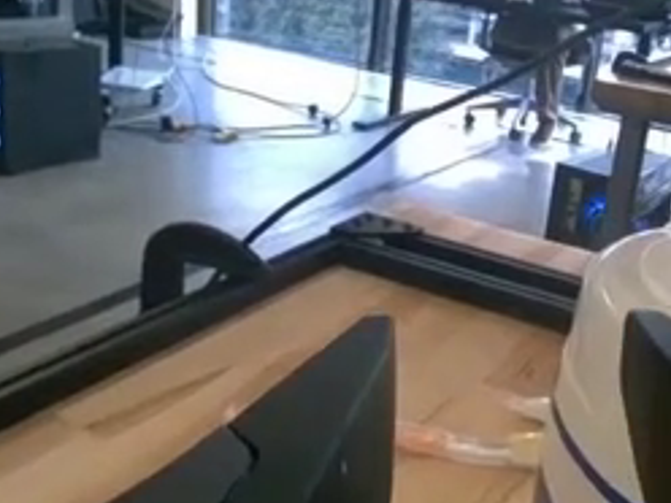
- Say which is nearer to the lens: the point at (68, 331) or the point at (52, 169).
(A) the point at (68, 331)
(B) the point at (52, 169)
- A
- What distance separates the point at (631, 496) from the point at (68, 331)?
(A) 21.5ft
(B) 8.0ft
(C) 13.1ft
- B
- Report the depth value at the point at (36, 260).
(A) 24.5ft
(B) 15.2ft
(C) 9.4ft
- C
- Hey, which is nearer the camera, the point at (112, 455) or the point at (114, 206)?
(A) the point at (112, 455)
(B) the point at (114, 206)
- A
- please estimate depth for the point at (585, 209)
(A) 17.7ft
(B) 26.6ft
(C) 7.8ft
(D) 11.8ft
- C
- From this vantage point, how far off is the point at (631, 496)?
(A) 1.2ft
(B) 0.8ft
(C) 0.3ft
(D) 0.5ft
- D
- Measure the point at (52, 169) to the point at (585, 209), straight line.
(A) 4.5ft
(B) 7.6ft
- B
